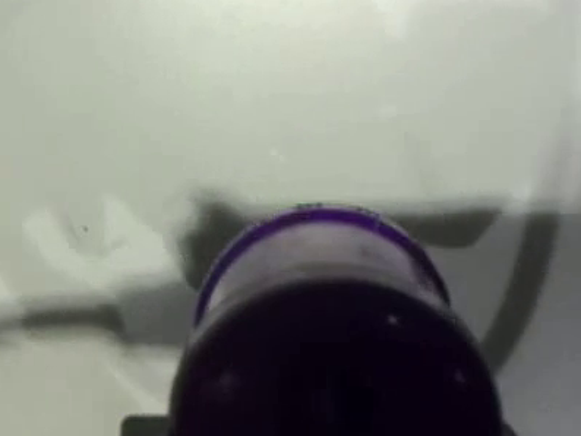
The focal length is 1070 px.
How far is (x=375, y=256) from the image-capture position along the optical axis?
6.50 inches

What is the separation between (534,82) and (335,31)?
41 mm

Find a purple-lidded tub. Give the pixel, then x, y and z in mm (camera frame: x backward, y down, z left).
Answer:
(337, 426), at (-144, 28, -6)

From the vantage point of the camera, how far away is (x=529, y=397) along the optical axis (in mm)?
240

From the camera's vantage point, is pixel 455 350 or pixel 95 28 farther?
pixel 95 28

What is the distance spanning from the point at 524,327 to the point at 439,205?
3.2cm

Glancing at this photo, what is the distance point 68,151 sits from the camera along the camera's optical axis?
239 mm

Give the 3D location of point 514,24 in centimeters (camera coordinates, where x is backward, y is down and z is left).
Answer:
(-22.9, -3.8, -4.3)

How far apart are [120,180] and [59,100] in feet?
0.073

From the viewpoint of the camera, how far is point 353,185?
23.6cm

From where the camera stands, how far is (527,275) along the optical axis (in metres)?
0.237

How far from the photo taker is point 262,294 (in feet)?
0.478

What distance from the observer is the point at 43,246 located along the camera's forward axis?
243 mm

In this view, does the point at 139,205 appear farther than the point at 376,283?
Yes

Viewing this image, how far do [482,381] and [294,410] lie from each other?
25mm

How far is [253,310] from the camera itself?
0.145m

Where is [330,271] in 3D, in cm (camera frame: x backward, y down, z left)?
(-15.0, 0.7, -0.5)
